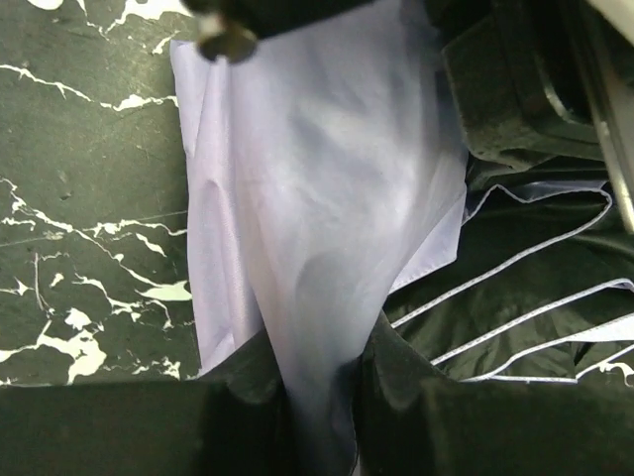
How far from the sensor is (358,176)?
0.335 ft

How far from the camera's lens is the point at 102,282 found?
0.154 m

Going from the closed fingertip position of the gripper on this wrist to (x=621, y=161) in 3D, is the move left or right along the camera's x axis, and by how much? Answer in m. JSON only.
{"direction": "right", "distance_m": 0.039}

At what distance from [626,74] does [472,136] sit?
0.024 metres

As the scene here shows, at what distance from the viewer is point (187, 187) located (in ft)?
0.516

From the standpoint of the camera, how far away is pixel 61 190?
14.7 cm

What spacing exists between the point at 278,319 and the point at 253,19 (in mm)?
66

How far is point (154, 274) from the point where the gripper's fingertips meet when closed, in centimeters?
6.6

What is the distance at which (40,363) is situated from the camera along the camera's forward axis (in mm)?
82

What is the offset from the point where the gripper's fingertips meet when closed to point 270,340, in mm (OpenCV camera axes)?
(-16, 4, -50)

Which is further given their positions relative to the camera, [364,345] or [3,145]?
[3,145]

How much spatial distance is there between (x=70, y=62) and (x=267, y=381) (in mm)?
123

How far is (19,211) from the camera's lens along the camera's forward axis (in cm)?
14.4

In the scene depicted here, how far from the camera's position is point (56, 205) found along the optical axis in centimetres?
14.7

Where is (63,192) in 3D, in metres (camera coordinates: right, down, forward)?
(-0.084, -0.015, 0.147)

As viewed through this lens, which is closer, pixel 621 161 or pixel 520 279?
pixel 621 161

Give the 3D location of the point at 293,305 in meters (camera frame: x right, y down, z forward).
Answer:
(-0.005, 0.015, 0.097)

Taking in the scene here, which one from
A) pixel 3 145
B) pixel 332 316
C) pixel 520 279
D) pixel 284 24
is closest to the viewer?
pixel 284 24

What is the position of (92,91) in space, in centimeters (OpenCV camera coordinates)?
(-7.4, -4.8, 14.5)

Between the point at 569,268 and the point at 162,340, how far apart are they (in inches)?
6.44

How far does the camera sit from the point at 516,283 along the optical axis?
17.5cm

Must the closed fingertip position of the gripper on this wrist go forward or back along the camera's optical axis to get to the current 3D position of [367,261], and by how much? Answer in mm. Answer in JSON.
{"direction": "back", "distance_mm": 46}

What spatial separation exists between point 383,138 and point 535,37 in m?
0.043

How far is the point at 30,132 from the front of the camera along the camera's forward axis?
141 millimetres

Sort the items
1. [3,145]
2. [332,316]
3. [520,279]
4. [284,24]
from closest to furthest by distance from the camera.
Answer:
[284,24] → [332,316] → [3,145] → [520,279]

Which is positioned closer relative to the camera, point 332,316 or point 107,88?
point 332,316

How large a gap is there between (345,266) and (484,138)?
0.143ft
